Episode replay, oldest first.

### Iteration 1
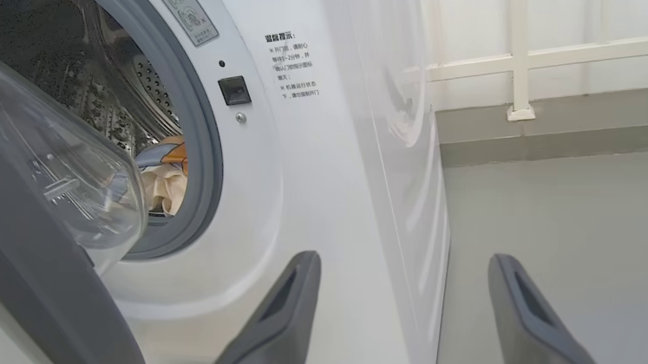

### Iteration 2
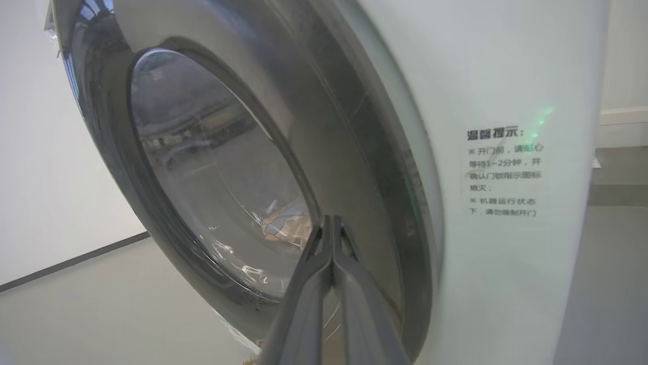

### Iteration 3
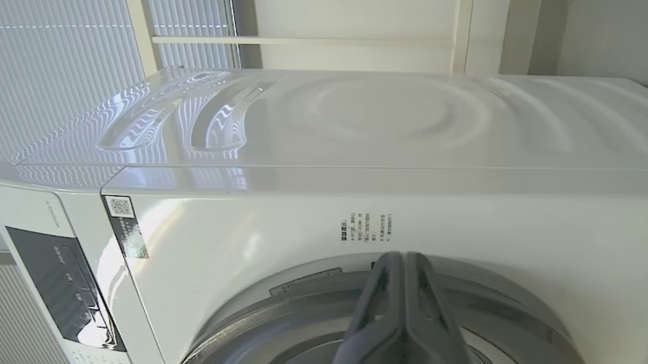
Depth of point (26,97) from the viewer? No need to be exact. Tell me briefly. Roughly 1173 millimetres from the viewpoint.
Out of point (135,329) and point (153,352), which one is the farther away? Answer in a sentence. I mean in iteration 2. That would be point (135,329).
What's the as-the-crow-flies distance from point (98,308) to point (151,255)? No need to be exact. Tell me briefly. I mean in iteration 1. Estimated: 258 millimetres.
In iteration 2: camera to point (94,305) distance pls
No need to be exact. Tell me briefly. 841 millimetres or so.
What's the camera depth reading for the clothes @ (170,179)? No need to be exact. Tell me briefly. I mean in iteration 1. About 510 millimetres from the camera.
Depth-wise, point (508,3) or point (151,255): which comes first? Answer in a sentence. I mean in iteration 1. Point (151,255) is closer to the camera.
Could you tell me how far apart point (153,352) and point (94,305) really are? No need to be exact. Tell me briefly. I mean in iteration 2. Straight line: 433 millimetres.
